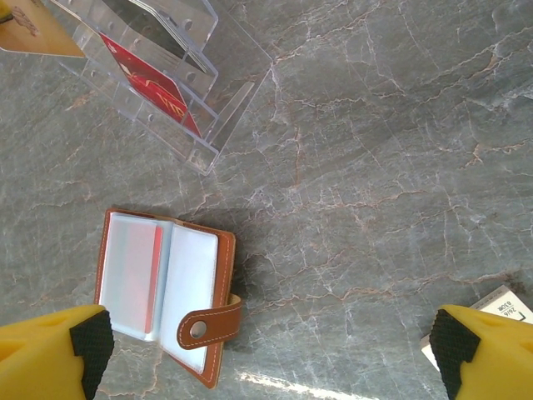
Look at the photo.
Q: If the card holder at (166, 287) swapped spots with whatever lies at the centre of the frame, would the centre item head right or left?
A: left
Q: If the column index for the red card at (150, 83) were accidentally copied from the white tag at (500, 304), would it be too large or too small, with columns numbered left to right?
A: too large
Q: Is the red card at (150, 83) closer to the image's right edge than to its left edge?
A: no
Q: Viewed upside down, would the white tag at (500, 304) look lower in the photo than the red card at (150, 83)?
A: no
Q: If we cropped this photo down to only its right half, would the white tag at (500, 304) still be in it?
A: yes
Q: If the photo is trimmed a little at a time from the bottom, which of the white tag at (500, 304) or the red card at (150, 83) gets cut off first?
A: the white tag
